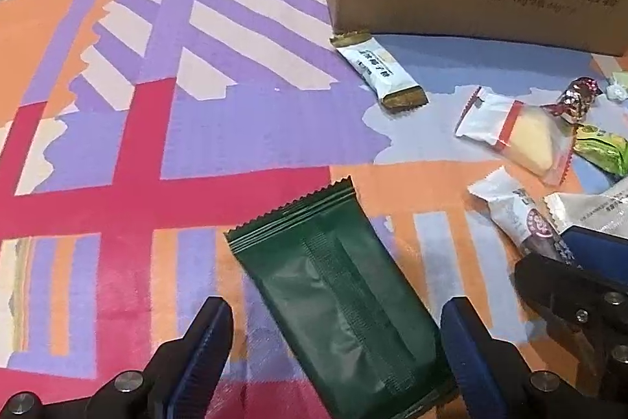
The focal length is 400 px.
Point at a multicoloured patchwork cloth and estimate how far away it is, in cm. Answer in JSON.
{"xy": [48, 178], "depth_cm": 16.3}
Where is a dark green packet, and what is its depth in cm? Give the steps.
Pixel: (358, 329)
Edge pixels: (291, 348), (408, 282)
Apparent size = √((408 − 291)² + (348 − 282)²) = 134 px
Actual size ≈ 4.8 cm
Depth = focal length × actual size ÷ apparent size = 400 × 4.8 ÷ 134 = 14.3 cm
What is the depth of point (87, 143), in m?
0.174
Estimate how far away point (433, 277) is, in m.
0.152
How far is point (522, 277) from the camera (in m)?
0.141
